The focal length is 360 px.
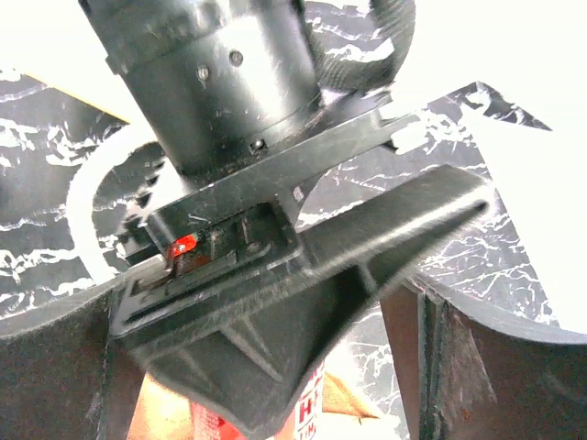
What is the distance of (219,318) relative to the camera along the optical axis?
84mm

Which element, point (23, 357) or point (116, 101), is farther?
point (116, 101)

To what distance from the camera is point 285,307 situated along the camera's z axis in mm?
109

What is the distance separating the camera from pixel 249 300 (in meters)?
0.08

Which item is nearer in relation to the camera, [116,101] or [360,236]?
[360,236]

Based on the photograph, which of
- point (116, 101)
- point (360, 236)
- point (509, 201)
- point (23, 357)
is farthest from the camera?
point (509, 201)

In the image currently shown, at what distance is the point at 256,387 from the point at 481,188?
0.309 feet

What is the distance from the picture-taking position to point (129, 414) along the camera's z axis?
0.11m

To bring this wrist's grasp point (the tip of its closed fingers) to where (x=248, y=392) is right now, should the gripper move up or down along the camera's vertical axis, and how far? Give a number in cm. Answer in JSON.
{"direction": "down", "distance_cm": 4.1}

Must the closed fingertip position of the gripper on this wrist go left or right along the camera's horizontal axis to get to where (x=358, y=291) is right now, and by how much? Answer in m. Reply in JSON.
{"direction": "right", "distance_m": 0.027}

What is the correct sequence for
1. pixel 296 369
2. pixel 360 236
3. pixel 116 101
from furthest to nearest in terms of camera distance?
pixel 116 101 > pixel 296 369 > pixel 360 236

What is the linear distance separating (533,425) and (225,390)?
0.288 feet

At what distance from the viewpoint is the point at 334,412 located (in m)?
0.27

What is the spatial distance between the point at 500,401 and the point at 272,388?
77 millimetres

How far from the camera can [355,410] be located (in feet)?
0.83

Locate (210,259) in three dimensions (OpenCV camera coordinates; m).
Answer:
(-0.022, 0.010, 0.095)

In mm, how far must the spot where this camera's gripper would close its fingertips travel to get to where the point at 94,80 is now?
273

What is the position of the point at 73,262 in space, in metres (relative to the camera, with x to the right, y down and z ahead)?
(-0.216, 0.038, 0.350)

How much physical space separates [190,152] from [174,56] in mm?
26

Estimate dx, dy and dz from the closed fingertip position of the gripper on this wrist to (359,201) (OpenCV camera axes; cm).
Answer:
(9.7, -4.7, 34.1)

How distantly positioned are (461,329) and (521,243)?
0.59 meters

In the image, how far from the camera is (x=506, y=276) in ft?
1.75

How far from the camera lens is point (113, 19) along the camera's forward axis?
0.09 meters

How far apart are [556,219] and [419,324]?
0.56m

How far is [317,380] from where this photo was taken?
0.15 meters

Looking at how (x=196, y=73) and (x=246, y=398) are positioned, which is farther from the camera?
(x=246, y=398)

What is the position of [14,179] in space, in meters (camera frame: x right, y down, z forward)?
(-0.282, -0.045, 0.359)
